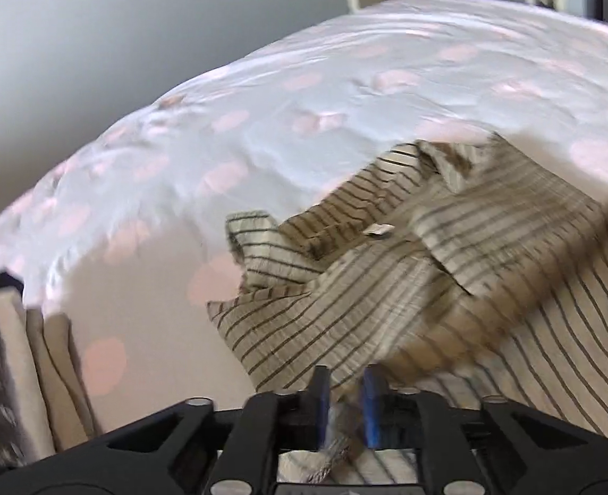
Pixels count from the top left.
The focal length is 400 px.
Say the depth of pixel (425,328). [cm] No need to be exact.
22
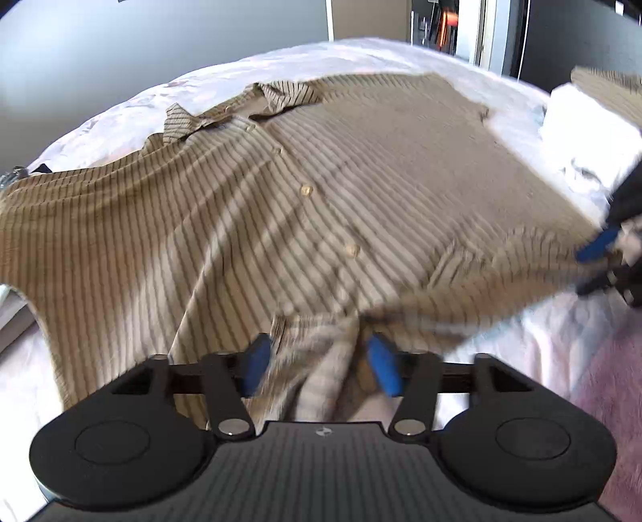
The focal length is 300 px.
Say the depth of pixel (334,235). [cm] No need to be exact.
29
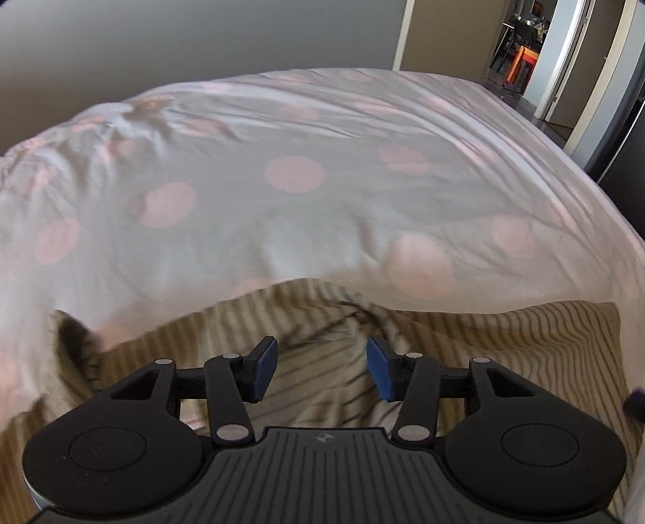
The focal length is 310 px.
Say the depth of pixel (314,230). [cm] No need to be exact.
31
